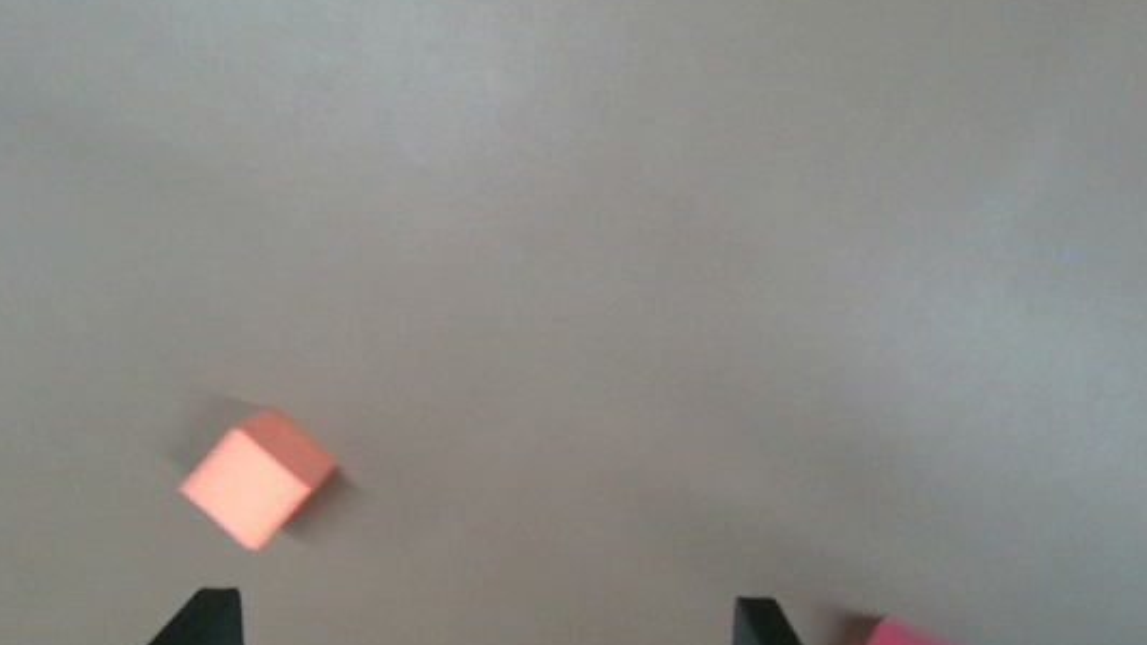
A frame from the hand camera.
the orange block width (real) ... 7.8 cm
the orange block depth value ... 54.4 cm
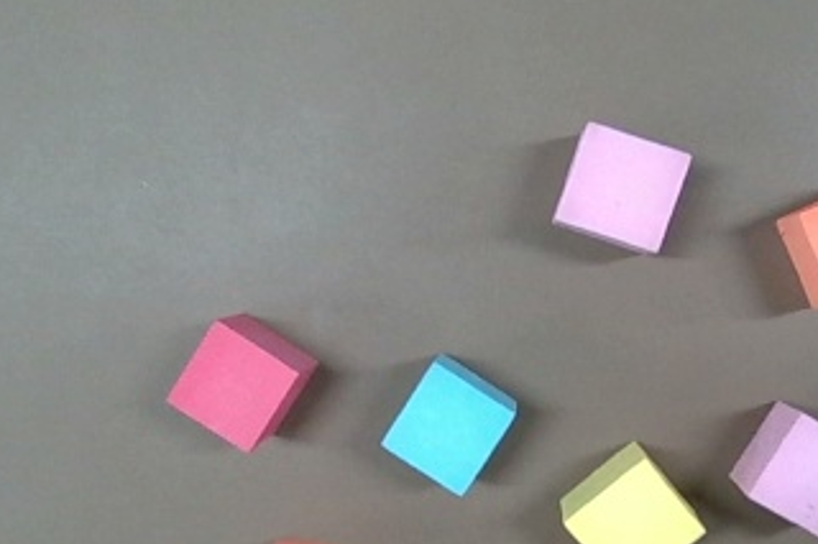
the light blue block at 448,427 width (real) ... 6.0 cm
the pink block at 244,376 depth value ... 59.3 cm
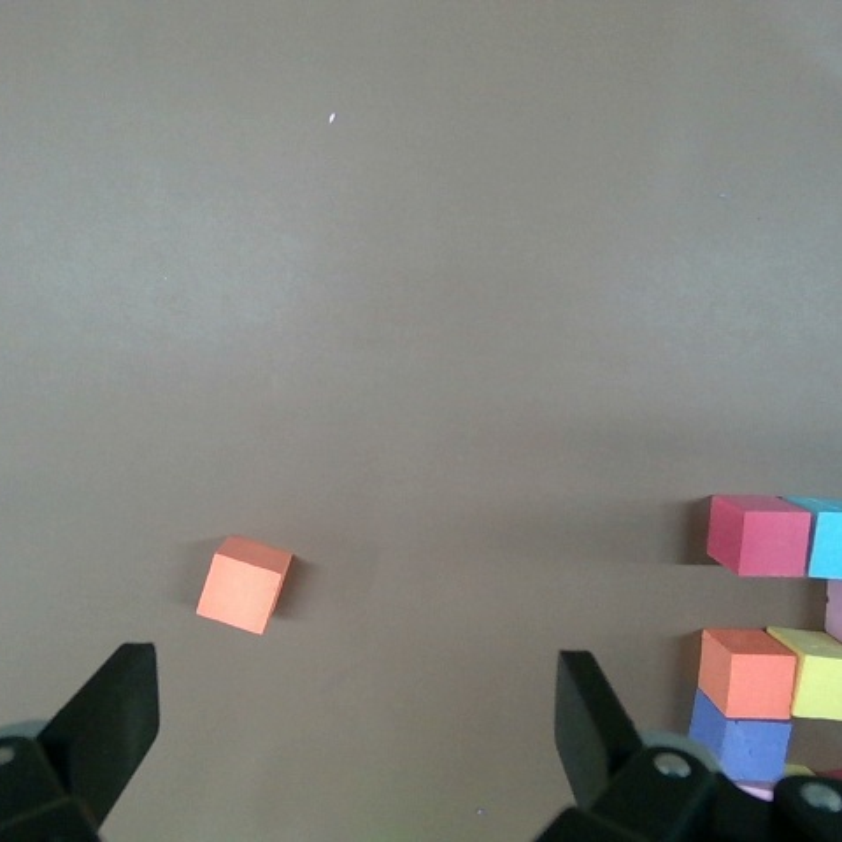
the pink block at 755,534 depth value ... 58.7 cm
